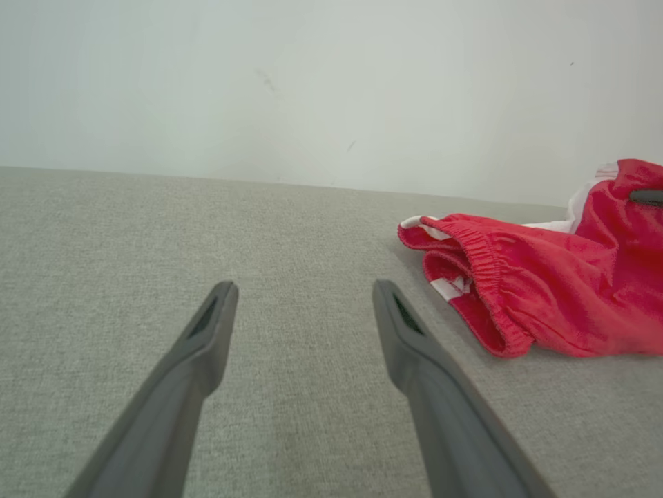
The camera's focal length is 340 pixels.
(1) How much is the distance from pixel column 425, row 187 to pixel column 405, row 170?
[A] 0.04 m
[B] 0.07 m
[C] 0.10 m
Solution: B
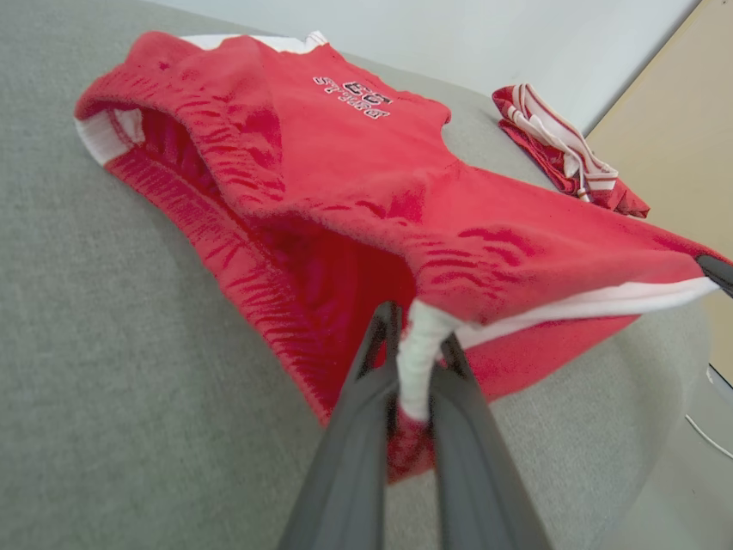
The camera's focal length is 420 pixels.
(2) How much is the distance from pixel column 62, row 384 to pixel column 145, row 70?
[A] 0.12 m
[B] 0.07 m
[C] 0.05 m
[D] 0.19 m
Solution: A
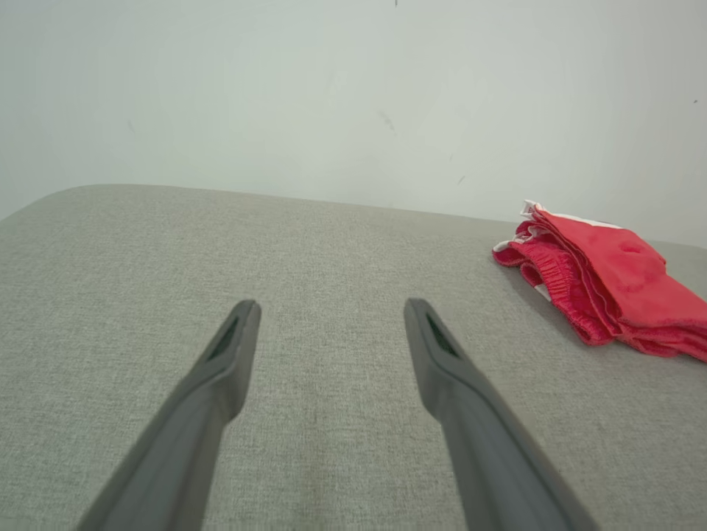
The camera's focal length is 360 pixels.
(3) How much is the distance from pixel column 157, row 214 to pixel column 143, row 322?
[A] 0.17 m
[B] 0.31 m
[C] 1.09 m
[D] 0.58 m
Solution: A
